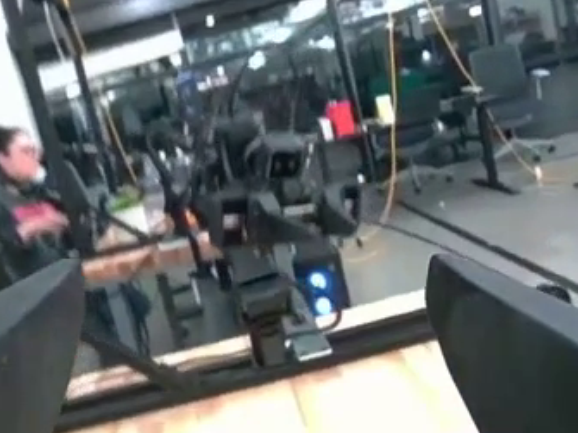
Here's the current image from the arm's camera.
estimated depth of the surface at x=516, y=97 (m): 5.08
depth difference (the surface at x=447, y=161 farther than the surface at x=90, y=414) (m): 4.56
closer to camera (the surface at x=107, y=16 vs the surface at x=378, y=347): surface at x=378, y=347
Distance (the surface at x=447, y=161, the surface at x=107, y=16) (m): 3.30
